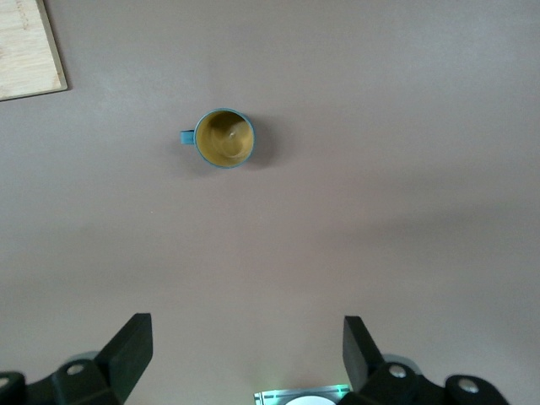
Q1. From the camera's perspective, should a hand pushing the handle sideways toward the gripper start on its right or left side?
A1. left

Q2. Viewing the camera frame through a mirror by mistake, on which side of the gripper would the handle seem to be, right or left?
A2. right

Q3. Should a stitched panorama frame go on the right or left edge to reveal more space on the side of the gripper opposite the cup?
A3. right

